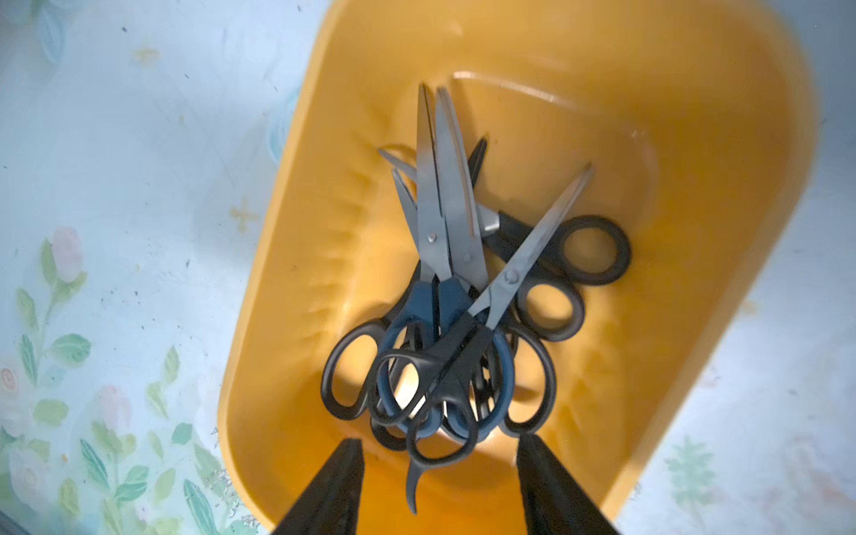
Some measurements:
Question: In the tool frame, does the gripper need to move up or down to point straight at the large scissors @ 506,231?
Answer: up

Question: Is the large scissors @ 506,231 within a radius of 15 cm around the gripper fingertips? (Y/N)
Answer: Y

